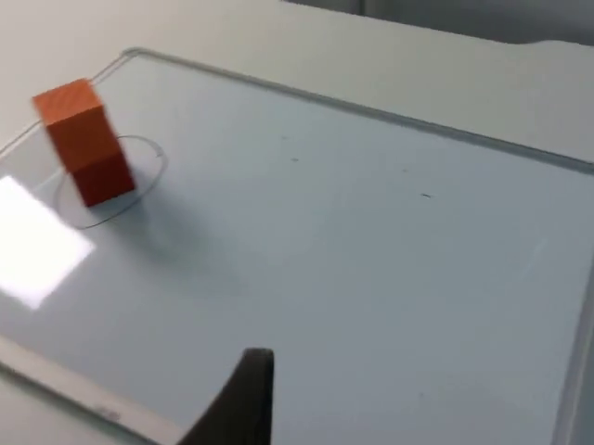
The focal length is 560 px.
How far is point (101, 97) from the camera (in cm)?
66.0
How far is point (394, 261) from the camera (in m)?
0.475
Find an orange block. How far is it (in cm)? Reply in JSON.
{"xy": [71, 110], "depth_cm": 46.8}
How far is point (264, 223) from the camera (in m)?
0.512
